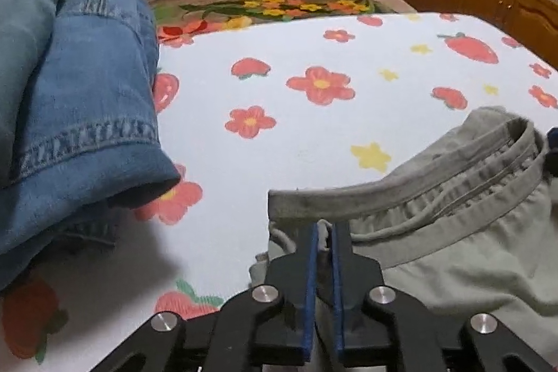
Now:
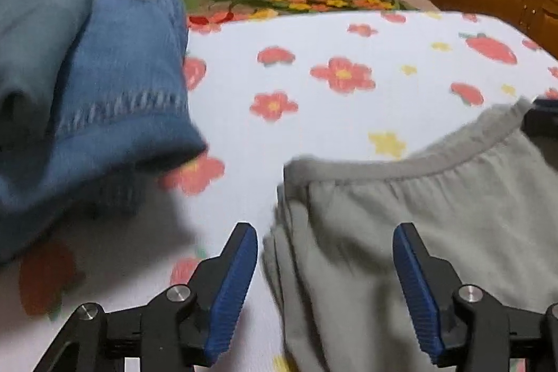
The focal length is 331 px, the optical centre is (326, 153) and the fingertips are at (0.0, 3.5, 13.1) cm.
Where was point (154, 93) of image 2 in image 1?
[121, 121]
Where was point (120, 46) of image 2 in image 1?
[84, 70]
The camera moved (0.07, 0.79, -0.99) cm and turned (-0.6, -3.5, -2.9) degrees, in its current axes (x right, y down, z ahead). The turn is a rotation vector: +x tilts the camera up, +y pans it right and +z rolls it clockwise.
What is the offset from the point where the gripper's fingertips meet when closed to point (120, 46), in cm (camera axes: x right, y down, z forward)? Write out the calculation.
Match in image 1: (84, 70)
Lens distortion: significant, but it mostly cancels in the depth
Corrected for the turn = (84, 70) rotated by (0.6, 3.5, 2.9) degrees = (117, 59)
Disparity in y = 59 − 46 = 13 px
Pixels from centre = 59 − 153 = -94 px
Depth = (focal length × move down − pixels from centre × move ahead) / disparity = (331 × 0.79 − (-94) × (-0.99)) / 13 = (261.49 − 93.06) / 13 = 168.43 / 13 = 13.0 cm
Right of the camera ≈ -9.8 cm
Down from the camera ≈ -5.1 cm
From the fingertips = (right, down, depth) − fingertips = (-9.8, -5.1, 13.0) − (0.0, 3.5, 13.1) = (-9.8, -8.6, -0.1) cm
Between the fingers? no
